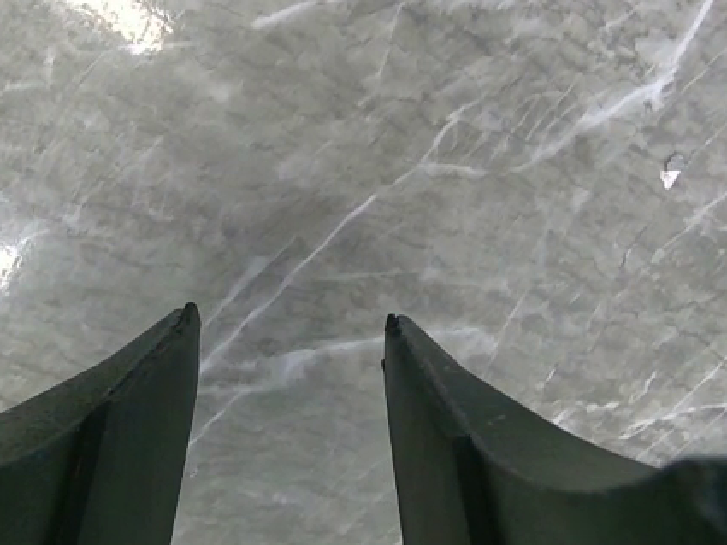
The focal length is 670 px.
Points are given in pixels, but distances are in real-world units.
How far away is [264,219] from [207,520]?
128 millimetres

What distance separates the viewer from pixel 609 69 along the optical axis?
283 mm

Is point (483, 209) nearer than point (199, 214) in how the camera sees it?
No

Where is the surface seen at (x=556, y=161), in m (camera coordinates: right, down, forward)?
(0.081, -0.047, 0.286)

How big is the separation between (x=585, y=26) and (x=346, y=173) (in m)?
0.117

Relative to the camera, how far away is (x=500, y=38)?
0.263m

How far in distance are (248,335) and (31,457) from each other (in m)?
0.192

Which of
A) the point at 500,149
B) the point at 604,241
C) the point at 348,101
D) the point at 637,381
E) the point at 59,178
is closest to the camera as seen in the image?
the point at 59,178

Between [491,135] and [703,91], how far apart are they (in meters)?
0.106

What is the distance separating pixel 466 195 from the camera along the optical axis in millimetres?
276

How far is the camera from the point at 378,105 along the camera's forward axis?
254 millimetres

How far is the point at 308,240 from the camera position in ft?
0.848

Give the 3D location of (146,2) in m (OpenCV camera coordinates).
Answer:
(-0.073, -0.091, 0.217)

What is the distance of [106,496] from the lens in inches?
3.40

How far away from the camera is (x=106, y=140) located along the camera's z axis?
224 millimetres

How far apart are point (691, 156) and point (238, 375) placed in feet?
0.731

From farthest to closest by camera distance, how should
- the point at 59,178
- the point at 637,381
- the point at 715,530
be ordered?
the point at 637,381, the point at 59,178, the point at 715,530

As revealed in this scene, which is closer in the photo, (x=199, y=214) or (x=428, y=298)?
(x=199, y=214)

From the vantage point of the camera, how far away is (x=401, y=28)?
0.249 m

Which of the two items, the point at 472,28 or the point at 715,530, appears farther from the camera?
the point at 472,28

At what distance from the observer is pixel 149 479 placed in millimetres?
109

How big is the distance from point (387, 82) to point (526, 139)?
65 mm

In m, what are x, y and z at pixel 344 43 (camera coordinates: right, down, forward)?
(-0.007, -0.084, 0.243)
